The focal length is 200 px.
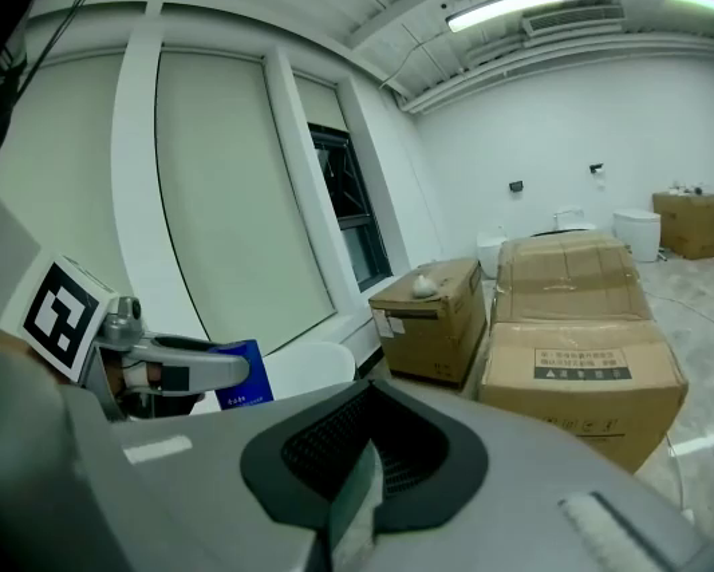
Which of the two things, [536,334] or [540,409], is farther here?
[536,334]

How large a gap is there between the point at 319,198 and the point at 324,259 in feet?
1.261

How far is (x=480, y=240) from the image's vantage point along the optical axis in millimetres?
2284

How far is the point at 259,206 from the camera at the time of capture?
43.93 inches

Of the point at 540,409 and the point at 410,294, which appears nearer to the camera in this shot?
the point at 540,409

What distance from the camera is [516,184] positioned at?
2.019 m

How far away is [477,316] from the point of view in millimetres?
1130

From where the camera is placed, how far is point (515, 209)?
2.147 m

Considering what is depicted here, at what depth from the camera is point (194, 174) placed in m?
0.853

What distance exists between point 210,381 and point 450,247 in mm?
3043

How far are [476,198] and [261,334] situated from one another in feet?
9.654

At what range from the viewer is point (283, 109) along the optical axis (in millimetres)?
1117

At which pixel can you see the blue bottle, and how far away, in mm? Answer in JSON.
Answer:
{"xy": [259, 382], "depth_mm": 169}

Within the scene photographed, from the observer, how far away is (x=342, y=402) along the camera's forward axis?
0.084m

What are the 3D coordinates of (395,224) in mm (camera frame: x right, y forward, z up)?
(357, 1823, 576)

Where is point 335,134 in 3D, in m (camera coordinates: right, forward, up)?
(-0.217, 1.663, 1.423)

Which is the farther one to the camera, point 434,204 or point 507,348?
point 434,204

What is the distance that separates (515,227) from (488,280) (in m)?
0.921
